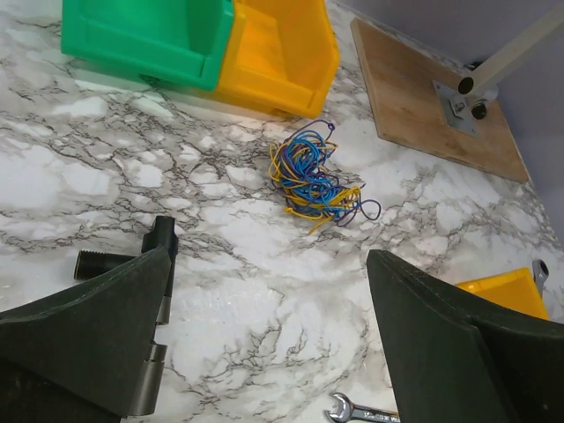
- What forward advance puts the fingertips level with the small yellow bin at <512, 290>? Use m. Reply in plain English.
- The approach depth from the fingertips to the small yellow bin at <512, 290> is about 0.108 metres.
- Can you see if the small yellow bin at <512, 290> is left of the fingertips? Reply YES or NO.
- NO.
